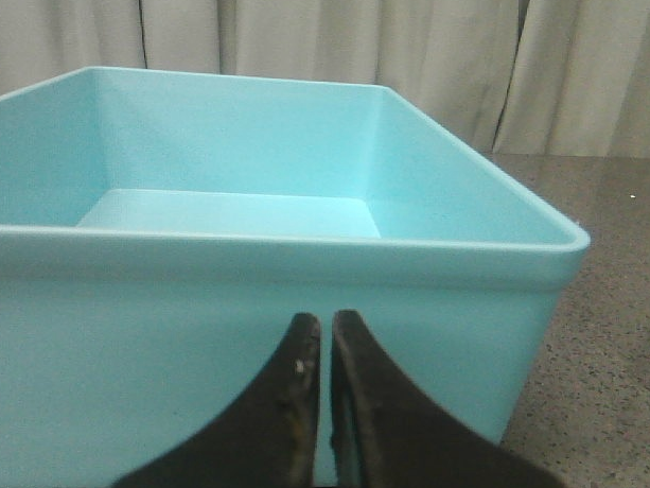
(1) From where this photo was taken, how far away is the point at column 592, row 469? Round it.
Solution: 8 inches
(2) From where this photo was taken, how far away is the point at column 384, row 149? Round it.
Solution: 16 inches
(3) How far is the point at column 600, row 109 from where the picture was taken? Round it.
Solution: 28 inches
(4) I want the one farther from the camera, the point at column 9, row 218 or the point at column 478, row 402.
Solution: The point at column 9, row 218
